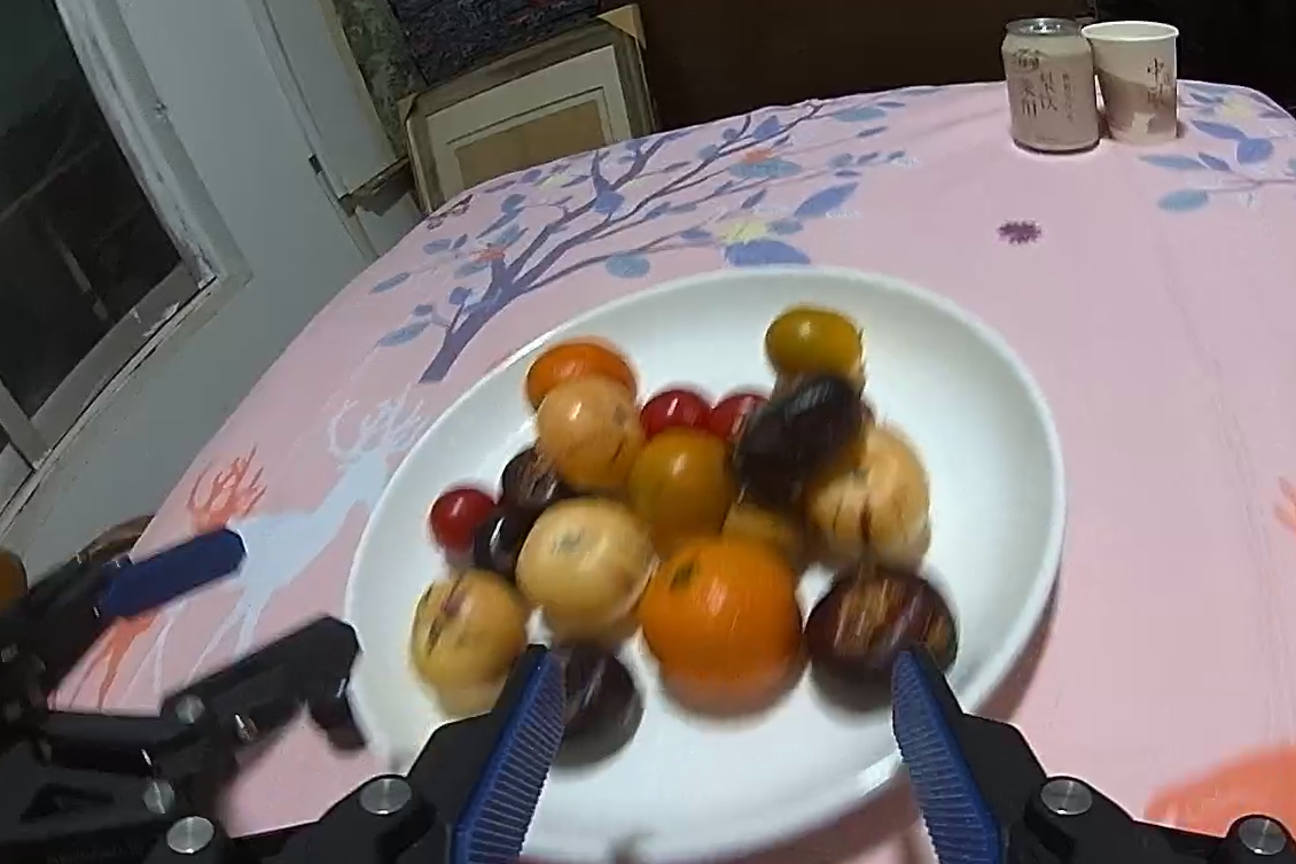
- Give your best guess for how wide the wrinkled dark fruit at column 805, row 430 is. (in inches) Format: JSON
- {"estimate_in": 1.1}
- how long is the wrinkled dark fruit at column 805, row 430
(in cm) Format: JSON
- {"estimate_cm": 4.3}
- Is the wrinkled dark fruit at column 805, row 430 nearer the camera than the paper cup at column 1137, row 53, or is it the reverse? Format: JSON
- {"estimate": "wrinkled dark fruit"}
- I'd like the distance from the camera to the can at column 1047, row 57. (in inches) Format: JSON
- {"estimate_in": 14.7}
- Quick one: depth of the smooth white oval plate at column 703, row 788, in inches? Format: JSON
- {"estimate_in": 7.2}
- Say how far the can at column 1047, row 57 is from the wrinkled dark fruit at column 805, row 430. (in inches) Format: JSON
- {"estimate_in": 14.6}
